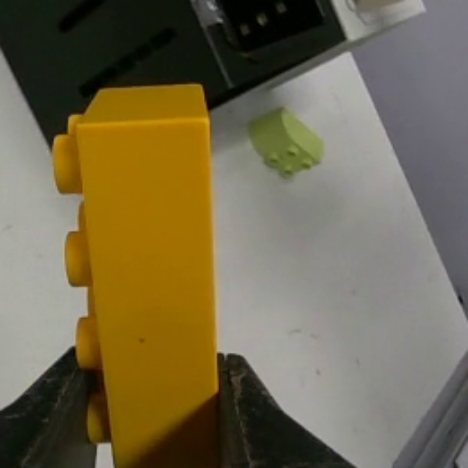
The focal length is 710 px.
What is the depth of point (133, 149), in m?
0.102
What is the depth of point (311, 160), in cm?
50.1
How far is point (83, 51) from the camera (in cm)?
33.8
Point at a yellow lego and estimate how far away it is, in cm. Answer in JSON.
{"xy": [135, 156], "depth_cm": 10.3}
